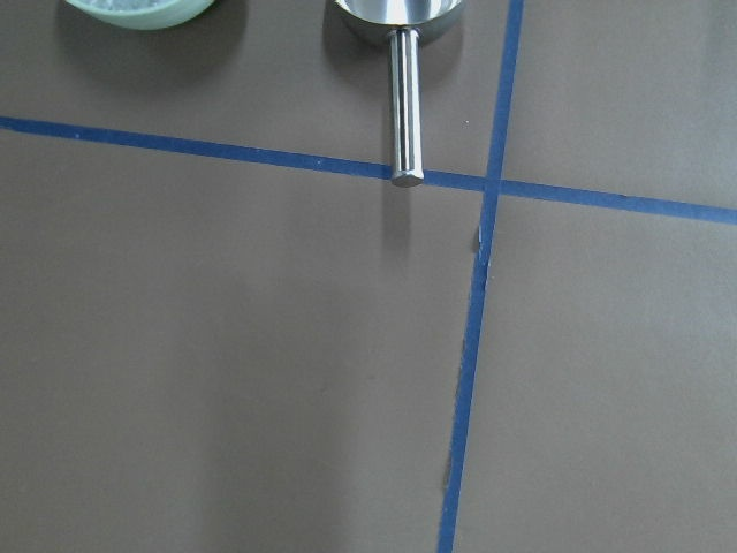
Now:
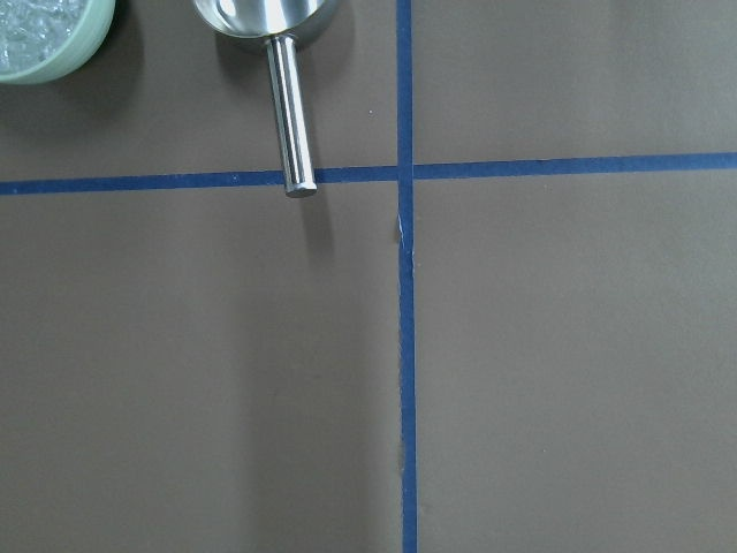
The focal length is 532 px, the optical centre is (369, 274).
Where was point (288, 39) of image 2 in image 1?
[414, 33]
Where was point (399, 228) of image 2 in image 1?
[478, 238]
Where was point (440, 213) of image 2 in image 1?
[521, 230]
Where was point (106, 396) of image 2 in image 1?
[135, 368]
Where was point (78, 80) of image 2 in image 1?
[171, 36]
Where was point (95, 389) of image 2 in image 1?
[124, 358]
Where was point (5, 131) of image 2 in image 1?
[79, 73]
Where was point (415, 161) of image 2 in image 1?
[503, 176]
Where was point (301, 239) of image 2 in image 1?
[377, 233]
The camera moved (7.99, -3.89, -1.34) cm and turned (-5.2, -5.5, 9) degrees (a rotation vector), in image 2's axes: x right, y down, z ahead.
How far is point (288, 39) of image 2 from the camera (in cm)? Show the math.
In image 1: (414, 33)
Lens distortion: small
Corrected for the turn = (414, 33) rotated by (5.2, 5.5, -9) degrees = (425, -39)
Parallax in x = 425 - 288 = 137 px
Pixels from centre = 425 - 369 = 56 px
Depth = (focal length · move right - pixels from centre · move ahead) / parallax = (532 · 7.99 - 56 · (-1.34)) / 137 = (4250.68 - (-75.04)) / 137 = 4325.72 / 137 = 31.6 cm
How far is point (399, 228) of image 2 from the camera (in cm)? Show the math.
In image 1: (478, 238)
Lens distortion: small
Corrected for the turn = (478, 238) rotated by (5.2, 5.5, -9) degrees = (523, 166)
Parallax in x = 523 - 399 = 124 px
Pixels from centre = 523 - 369 = 154 px
Depth = (focal length · move right - pixels from centre · move ahead) / parallax = (532 · 7.99 - 154 · (-1.34)) / 124 = (4250.68 - (-206.36)) / 124 = 4457.04 / 124 = 35.9 cm
